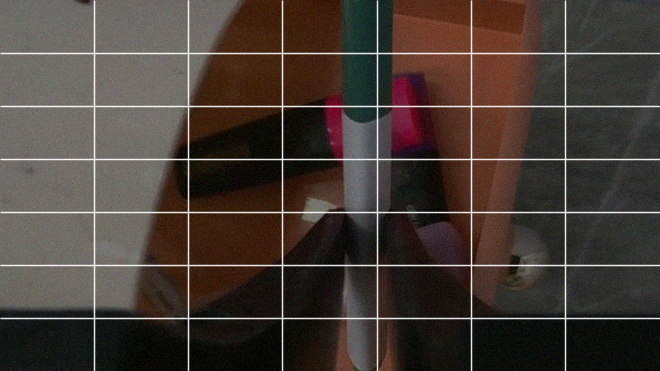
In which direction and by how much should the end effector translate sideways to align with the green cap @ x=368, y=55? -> right: 0.2 centimeters
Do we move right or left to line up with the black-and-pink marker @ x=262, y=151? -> left
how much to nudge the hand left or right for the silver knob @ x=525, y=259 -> right: 5.2 centimeters
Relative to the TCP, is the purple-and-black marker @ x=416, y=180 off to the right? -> yes
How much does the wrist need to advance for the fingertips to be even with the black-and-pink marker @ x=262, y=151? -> 4.9 centimeters
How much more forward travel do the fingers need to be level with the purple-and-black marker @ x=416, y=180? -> 3.9 centimeters
